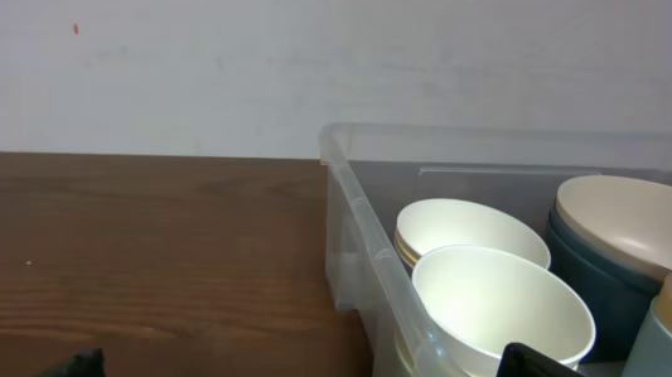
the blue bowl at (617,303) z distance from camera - 11.5 inches
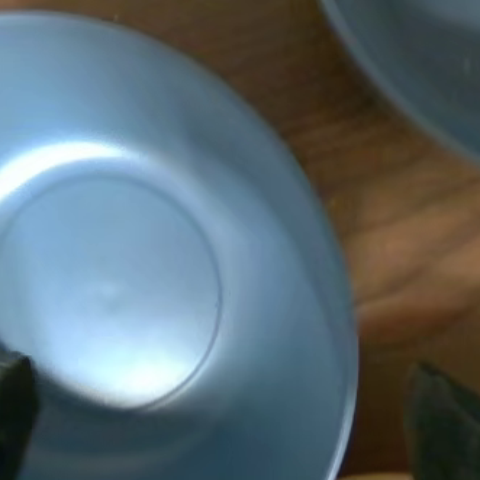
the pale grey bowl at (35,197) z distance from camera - 7.2 inches
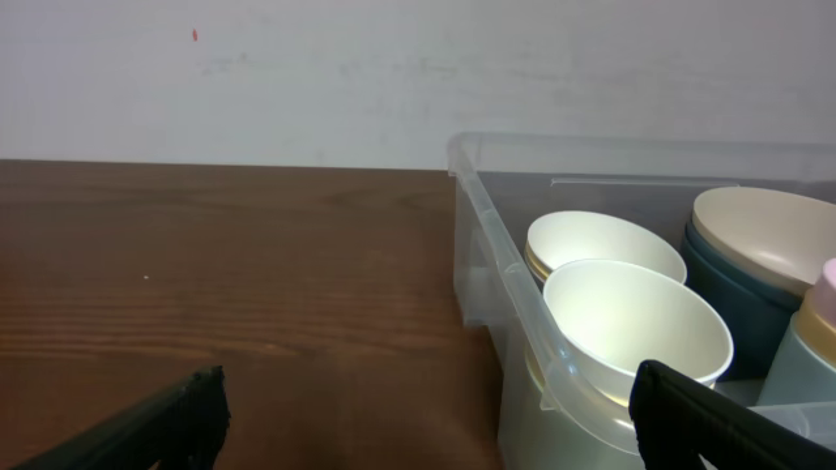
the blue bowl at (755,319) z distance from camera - 11.4 inches
